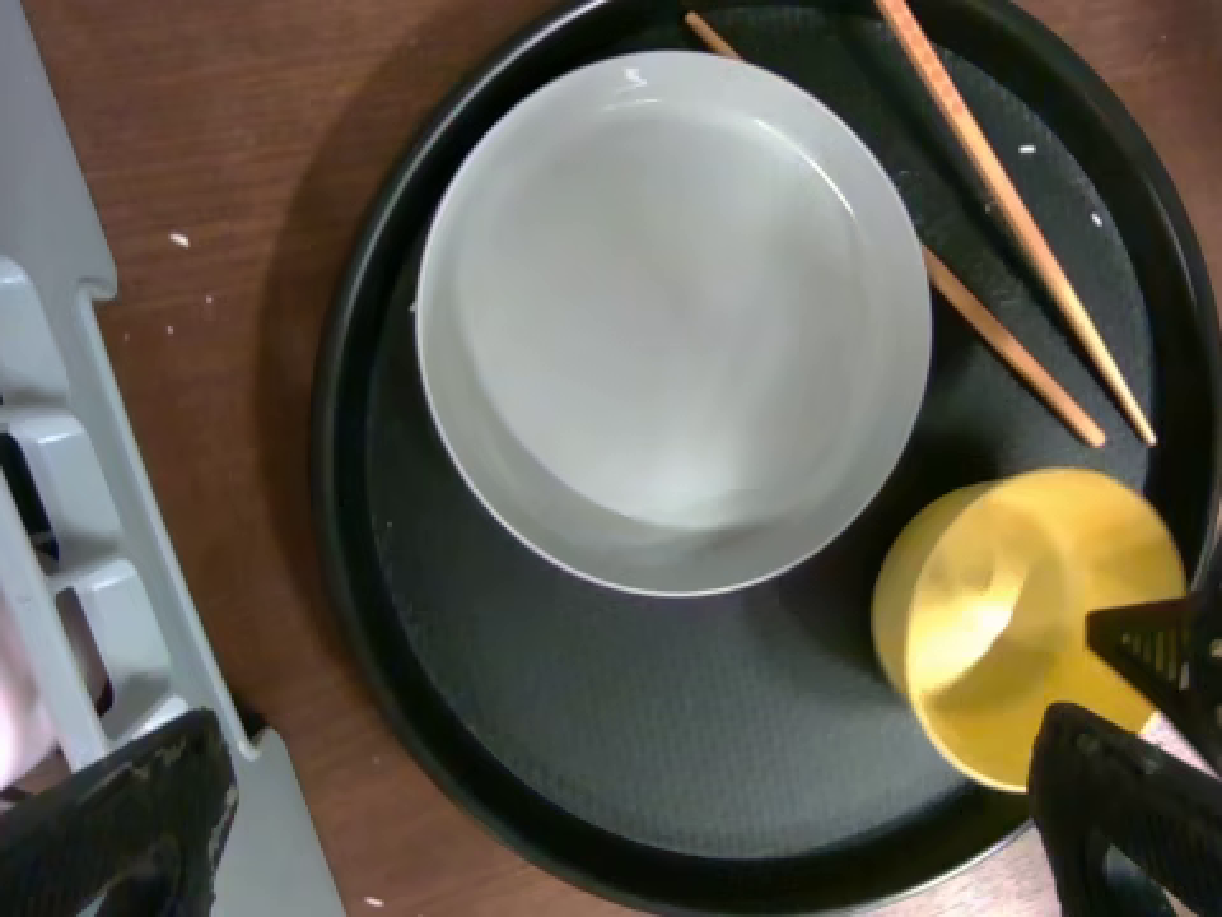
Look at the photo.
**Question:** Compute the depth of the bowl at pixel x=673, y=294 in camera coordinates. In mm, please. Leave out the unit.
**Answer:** 303

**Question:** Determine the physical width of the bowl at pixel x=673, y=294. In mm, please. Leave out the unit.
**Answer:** 184

